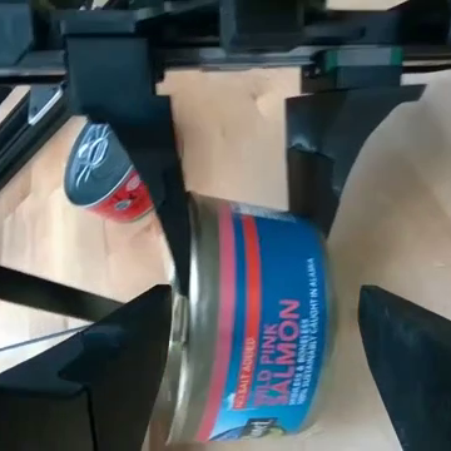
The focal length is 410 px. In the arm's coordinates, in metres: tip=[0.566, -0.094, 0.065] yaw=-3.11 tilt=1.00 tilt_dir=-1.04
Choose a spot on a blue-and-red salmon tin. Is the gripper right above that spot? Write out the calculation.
Blue-and-red salmon tin: at (259, 327)
Spot straight below the gripper: (272, 301)
Error right in the image ≈ -0.005 m
Error up in the image ≈ -0.007 m
Image right, in the arm's axes = (cos(yaw), sin(yaw)) = (cos(-3.11), sin(-3.11)) = (-1.000, -0.032)
Image up, in the arm's axes = (-sin(yaw), cos(yaw)) = (0.032, -1.000)
Move = error right × image right + error up × image up = -0.005 × (-1.000, -0.032) + (-0.007) × (0.032, -1.000) = (0.005, 0.007) m
New position = tip + move = (0.566, -0.094) + (0.005, 0.007) = (0.571, -0.087) m
Length of the move = √(0.005² + 0.007²) = 0.009 m
Lined up (within 0.02 m)? 0.009 < 0.02, so yes
